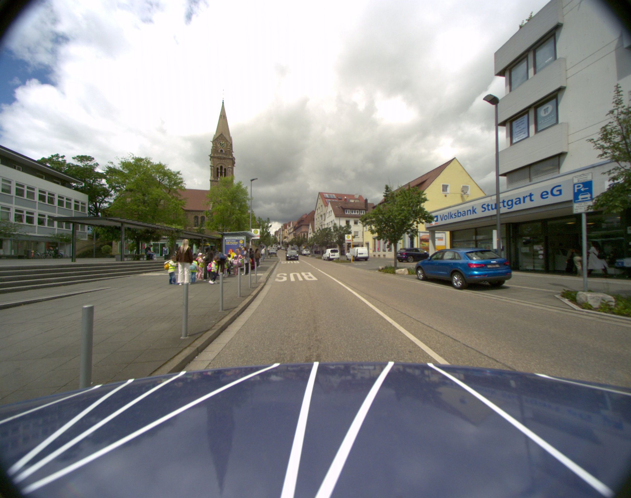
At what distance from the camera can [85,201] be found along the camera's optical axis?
38.5 metres

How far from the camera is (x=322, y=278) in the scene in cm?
1267

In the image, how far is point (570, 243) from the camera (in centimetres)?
1498

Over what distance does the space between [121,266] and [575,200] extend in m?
19.3

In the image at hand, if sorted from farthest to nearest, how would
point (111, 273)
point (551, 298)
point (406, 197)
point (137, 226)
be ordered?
point (137, 226) > point (406, 197) > point (111, 273) > point (551, 298)

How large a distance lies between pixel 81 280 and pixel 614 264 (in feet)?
73.2

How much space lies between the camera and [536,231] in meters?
14.4

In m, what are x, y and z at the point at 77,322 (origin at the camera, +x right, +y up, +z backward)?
(-5.22, -1.54, -4.84)

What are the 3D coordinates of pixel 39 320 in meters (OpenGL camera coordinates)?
(-6.14, -1.53, -4.91)

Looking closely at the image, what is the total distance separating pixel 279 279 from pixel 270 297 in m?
5.09

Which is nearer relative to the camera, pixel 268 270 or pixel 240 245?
pixel 240 245

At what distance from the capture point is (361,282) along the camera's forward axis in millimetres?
11414

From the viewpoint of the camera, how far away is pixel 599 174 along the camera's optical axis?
8.65 metres

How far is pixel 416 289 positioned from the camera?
979 centimetres

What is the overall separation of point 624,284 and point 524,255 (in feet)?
19.2

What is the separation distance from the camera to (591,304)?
554 cm

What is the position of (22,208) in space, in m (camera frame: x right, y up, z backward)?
(-37.63, 5.56, -28.35)

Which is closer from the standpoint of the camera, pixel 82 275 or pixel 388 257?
pixel 82 275

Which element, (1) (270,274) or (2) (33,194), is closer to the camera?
(1) (270,274)

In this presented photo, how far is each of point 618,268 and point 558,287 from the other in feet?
11.2

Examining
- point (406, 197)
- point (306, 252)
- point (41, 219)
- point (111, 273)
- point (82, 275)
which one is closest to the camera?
point (82, 275)

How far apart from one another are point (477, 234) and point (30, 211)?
51666 millimetres

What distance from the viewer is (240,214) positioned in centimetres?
4614
